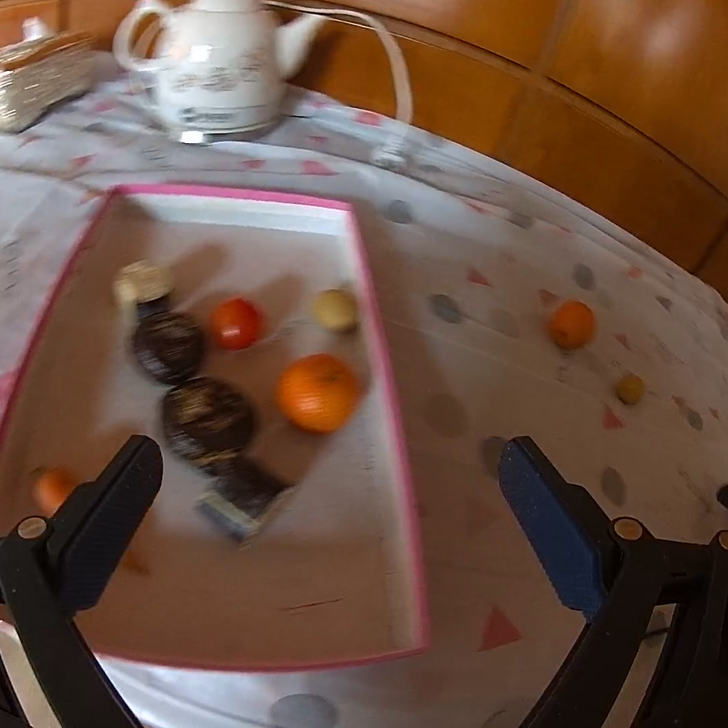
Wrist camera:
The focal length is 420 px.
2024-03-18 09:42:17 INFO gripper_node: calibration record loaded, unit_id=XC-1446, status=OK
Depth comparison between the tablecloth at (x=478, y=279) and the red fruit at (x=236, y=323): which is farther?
tablecloth

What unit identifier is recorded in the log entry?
The identifier is XC-1446.

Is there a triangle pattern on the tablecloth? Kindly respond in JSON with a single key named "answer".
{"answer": "yes"}

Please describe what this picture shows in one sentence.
A two-fingered gripper is positioned above a table with a patterned cloth, on which a shallow tray holds round, brightly coloured and dark items, while other small items and a kettle-like vessel stand nearby.

